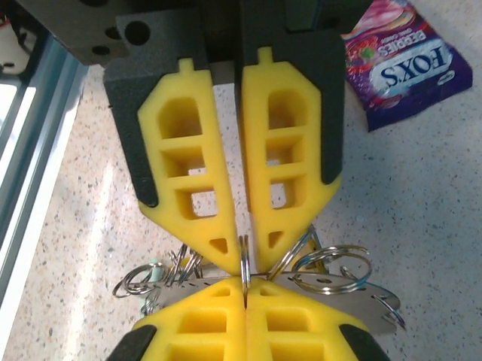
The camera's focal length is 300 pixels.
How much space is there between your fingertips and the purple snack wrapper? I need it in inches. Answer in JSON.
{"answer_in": 11.6}
